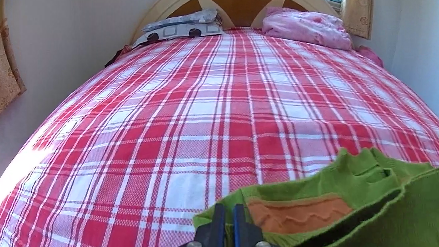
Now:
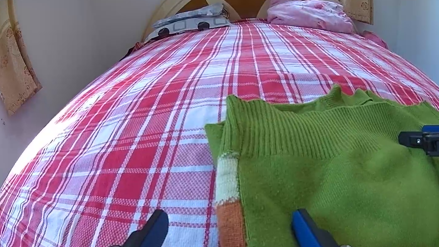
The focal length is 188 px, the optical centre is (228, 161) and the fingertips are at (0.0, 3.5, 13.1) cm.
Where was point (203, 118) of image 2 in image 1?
[188, 193]
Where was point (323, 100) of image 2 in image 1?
[328, 171]
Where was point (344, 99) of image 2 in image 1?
[349, 165]
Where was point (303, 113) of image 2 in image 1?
[303, 201]
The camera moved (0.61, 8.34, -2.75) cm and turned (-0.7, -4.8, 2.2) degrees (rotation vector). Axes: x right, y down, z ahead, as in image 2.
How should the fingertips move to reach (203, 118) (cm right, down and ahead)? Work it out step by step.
Same point in image 1: (188, 193)
Lens distortion: small
With the camera's turn undone = (188, 193) rotated by (0.7, 4.8, -2.2) degrees = (205, 191)
Disparity in y = 191 - 118 = 73 px
Pixels from centre = 191 - 161 = 30 px
Depth = (focal length × move down - pixels from centre × move ahead) / disparity = (188 × 8.34 - 30 × (-2.75)) / 73 = (1567.92 - (-82.5)) / 73 = 1650.42 / 73 = 22.6 cm
Right of the camera ≈ -3.1 cm
Down from the camera ≈ -5.3 cm
Offset = (right, down, depth) - fingertips = (-3.1, -5.3, 22.6) - (0.0, 3.5, 13.1) = (-3.1, -8.8, 9.5) cm
Between the fingers? no
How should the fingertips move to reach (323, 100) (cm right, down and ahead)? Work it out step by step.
Same point in image 1: (328, 171)
Lens distortion: too large to triangulate
Depth ≈ 20.6 cm
Right of the camera ≈ 12.0 cm
Down from the camera ≈ -7.7 cm
Offset = (right, down, depth) - fingertips = (12.0, -7.7, 20.6) - (0.0, 3.5, 13.1) = (12.0, -11.2, 7.5) cm
Between the fingers? no
